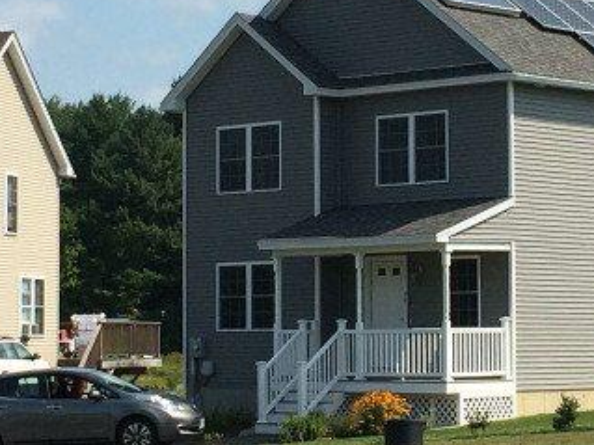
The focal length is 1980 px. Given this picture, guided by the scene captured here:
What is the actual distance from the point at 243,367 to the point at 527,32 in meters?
9.33

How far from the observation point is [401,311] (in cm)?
4016

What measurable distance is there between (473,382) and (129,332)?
1690 centimetres

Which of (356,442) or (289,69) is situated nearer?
(356,442)

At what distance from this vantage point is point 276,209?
42.1 m

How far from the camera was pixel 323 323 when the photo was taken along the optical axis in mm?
40949

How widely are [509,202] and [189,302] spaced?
28.0ft

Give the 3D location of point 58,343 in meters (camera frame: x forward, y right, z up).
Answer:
(58.19, -6.95, -3.53)

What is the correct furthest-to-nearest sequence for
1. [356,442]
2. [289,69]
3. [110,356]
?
[110,356], [289,69], [356,442]

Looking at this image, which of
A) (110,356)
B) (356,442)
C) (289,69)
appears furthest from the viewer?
(110,356)

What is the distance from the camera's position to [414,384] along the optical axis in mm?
37611

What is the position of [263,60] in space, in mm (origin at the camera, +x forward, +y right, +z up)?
(42332, -715, 3459)

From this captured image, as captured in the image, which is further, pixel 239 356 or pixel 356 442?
pixel 239 356

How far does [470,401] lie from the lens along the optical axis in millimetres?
37667

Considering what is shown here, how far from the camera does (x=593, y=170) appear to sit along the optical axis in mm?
40467

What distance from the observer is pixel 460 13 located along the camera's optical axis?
40.0 metres

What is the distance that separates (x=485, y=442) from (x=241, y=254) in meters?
12.1

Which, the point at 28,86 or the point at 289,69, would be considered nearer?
the point at 289,69

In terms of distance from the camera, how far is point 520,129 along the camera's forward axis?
127 feet

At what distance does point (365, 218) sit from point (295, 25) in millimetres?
5451

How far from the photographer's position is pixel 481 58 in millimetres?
38971

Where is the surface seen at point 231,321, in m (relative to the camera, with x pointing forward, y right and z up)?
(42.94, -1.41, -2.13)

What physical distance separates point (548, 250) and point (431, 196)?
103 inches
